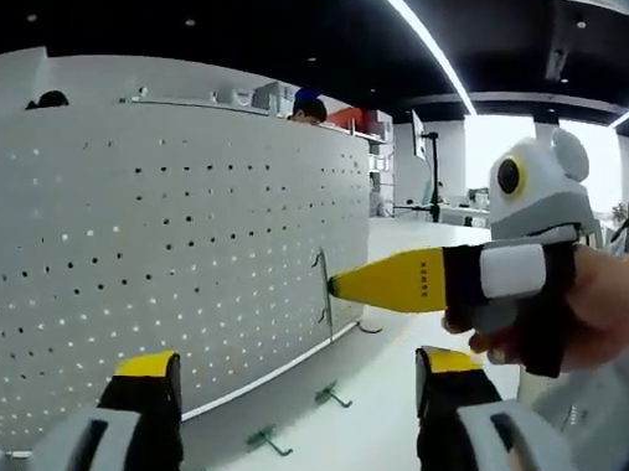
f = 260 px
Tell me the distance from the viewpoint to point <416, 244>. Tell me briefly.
From the lens, point <416, 244> is about 120cm away.
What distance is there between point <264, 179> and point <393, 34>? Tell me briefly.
distance from point <264, 179> to point <393, 34> is roughly 327cm
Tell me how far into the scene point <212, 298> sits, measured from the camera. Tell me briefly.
The image puts point <212, 298> at a depth of 27cm.
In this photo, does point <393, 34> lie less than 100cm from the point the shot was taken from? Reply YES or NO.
NO
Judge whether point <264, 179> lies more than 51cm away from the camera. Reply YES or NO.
NO
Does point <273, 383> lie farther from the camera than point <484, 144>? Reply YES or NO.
NO
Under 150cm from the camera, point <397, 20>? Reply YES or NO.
NO
